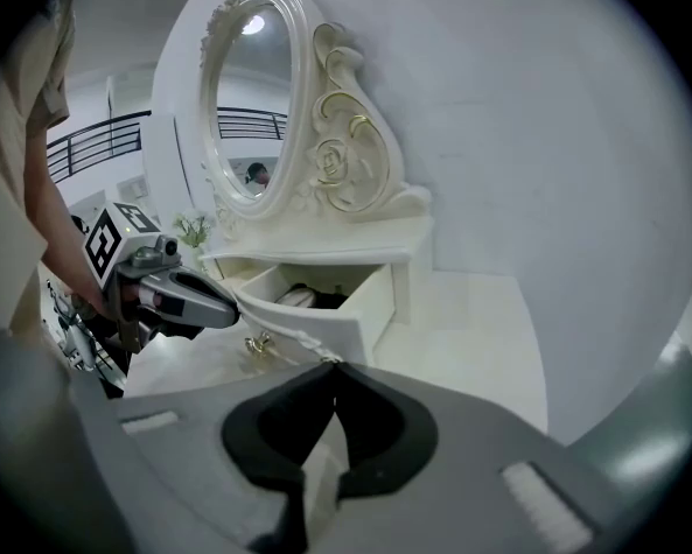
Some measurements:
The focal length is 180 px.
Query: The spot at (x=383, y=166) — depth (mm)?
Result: 206 millimetres
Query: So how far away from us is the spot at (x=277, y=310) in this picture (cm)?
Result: 11.7 centimetres
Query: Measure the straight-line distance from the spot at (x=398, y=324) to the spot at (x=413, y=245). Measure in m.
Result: 0.091 metres
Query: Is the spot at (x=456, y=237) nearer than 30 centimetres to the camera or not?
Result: yep
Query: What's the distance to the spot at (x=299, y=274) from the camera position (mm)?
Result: 225 millimetres
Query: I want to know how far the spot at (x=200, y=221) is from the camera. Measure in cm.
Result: 54.8 centimetres
